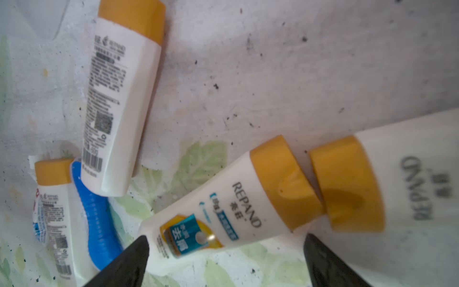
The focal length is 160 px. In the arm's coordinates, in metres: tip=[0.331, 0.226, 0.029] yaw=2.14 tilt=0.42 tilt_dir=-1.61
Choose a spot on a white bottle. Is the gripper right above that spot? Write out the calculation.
White bottle: pixel (129, 27)
Going straight down, the gripper lands at: (226, 241)
Gap right in the image ~ -0.054 m
Gap up in the image ~ 0.111 m
Image right, in the arm's axes = (cos(yaw), sin(yaw)) = (cos(2.14), sin(2.14)) = (-0.539, 0.842)
Image up, in the arm's axes = (-sin(yaw), cos(yaw)) = (-0.842, -0.539)
Move = gap right * image right + gap up * image up = -0.054 * (-0.539, 0.842) + 0.111 * (-0.842, -0.539) = (-0.064, -0.105) m
Target = tip + move = (0.331, 0.226) + (-0.064, -0.105) = (0.267, 0.121) m
Length of the move = sqrt((-0.064)**2 + (-0.105)**2) = 0.123 m
Lined up (within 0.02 m)? 0.123 >= 0.02, so no
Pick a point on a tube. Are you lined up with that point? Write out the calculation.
Tube: pixel (388, 170)
Going straight down, the gripper lands at: (226, 241)
Gap right in the image ~ 0.065 m
Gap up in the image ~ 0.051 m
Image right, in the arm's axes = (cos(yaw), sin(yaw)) = (cos(2.14), sin(2.14)) = (-0.539, 0.842)
Image up, in the arm's axes = (-sin(yaw), cos(yaw)) = (-0.842, -0.539)
Move = gap right * image right + gap up * image up = 0.065 * (-0.539, 0.842) + 0.051 * (-0.842, -0.539) = (-0.078, 0.027) m
Target = tip + move = (0.331, 0.226) + (-0.078, 0.027) = (0.253, 0.253) m
Length of the move = sqrt((-0.078)**2 + 0.027**2) = 0.083 m
Lined up (within 0.02 m)? 0.083 >= 0.02, so no
